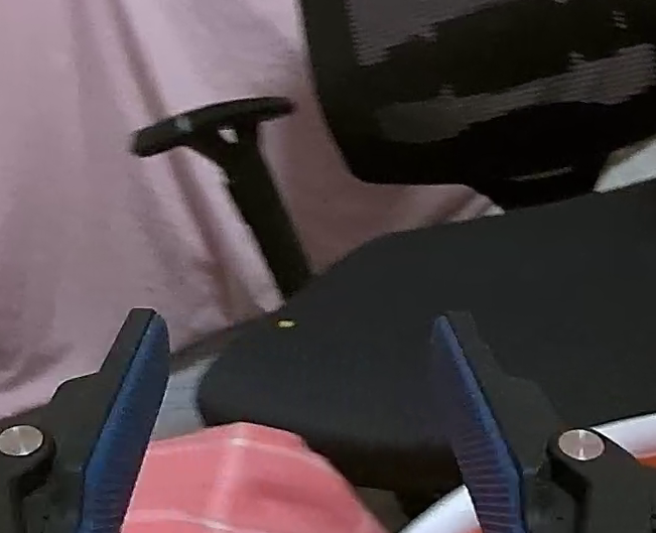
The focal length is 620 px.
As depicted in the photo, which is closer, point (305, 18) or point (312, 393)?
point (312, 393)

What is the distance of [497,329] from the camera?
451 mm

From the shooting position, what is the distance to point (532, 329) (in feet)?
1.42

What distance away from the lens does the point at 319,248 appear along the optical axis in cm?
101.3

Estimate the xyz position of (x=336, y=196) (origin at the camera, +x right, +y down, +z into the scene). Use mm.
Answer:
(13, -112, 1000)

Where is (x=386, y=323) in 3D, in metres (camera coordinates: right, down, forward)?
(0.049, 0.048, 0.516)

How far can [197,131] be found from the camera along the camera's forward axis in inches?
21.18

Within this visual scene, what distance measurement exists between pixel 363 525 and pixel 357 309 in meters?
0.23

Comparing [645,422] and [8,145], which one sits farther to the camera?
[8,145]

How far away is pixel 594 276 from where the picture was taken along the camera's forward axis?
46.1 centimetres

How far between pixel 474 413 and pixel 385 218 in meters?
0.92

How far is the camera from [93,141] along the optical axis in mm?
977

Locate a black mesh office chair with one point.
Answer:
[510,13]

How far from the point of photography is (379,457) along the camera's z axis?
0.38 meters

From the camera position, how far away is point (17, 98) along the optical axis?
0.95m

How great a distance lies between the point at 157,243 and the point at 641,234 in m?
0.77

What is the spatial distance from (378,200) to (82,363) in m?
0.62

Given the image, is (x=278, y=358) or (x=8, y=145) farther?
(x=8, y=145)
